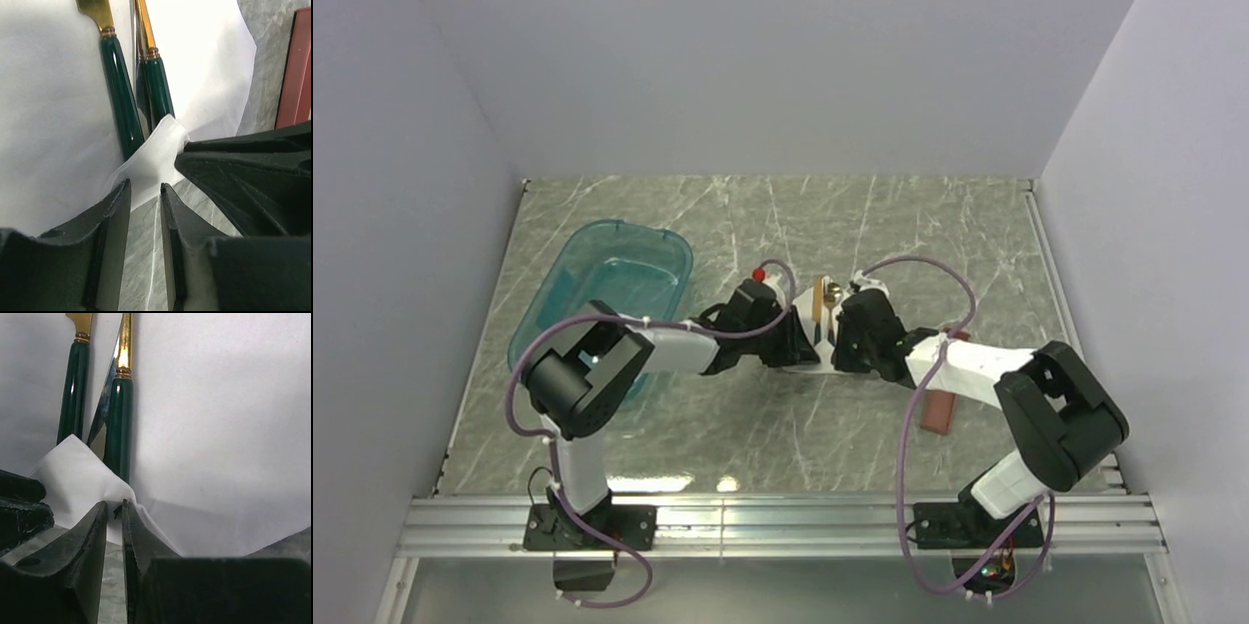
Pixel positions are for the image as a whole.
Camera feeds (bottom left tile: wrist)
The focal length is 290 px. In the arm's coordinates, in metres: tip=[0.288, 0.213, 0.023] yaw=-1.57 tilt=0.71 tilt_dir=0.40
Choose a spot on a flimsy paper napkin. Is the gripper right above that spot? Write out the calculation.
Flimsy paper napkin: pixel (235, 408)
Where the gripper would land: (114, 507)
Error right in the picture ≈ 0.055 m
Error up in the picture ≈ 0.050 m
Picture right, in the arm's axes = (cos(yaw), sin(yaw)) = (cos(-1.57), sin(-1.57)) = (0.001, -1.000)
Picture up, in the arm's axes = (-sin(yaw), cos(yaw)) = (1.000, 0.001)
Move = error right · picture right + error up · picture up = 0.055 · (0.001, -1.000) + 0.050 · (1.000, 0.001) = (0.050, -0.055) m
Target = tip + move = (0.288, 0.213) + (0.050, -0.055) = (0.338, 0.158) m
Distance to move = √(0.050² + (-0.055)²) = 0.074 m
Lined up (within 0.02 m)? 0.074 ≥ 0.02, so no
